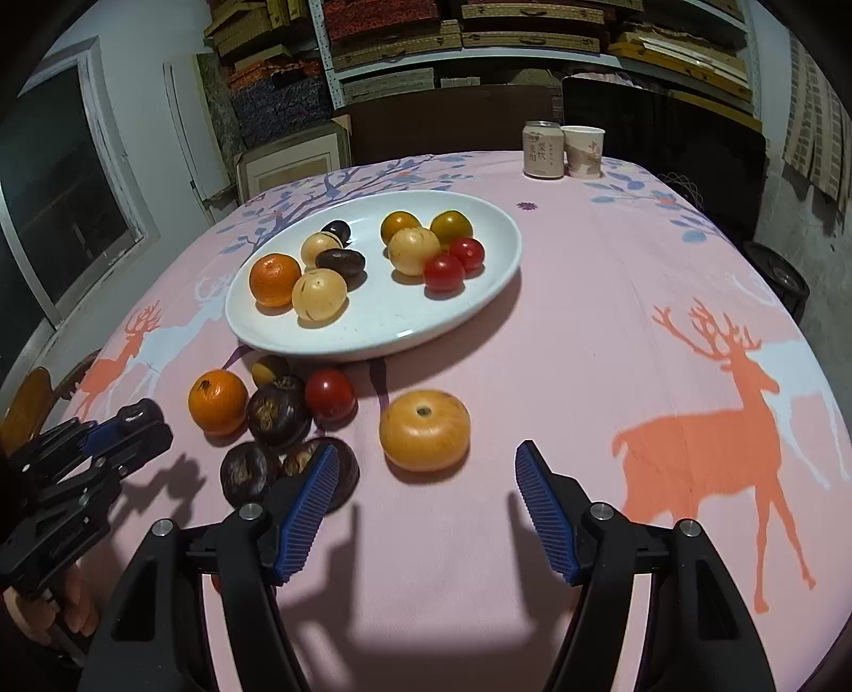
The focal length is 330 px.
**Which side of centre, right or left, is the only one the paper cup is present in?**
right

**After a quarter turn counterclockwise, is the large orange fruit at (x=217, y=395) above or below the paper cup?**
below

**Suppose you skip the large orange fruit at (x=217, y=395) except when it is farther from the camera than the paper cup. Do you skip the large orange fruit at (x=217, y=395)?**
yes

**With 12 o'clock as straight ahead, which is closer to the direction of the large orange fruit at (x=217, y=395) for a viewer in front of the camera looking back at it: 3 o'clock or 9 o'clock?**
3 o'clock

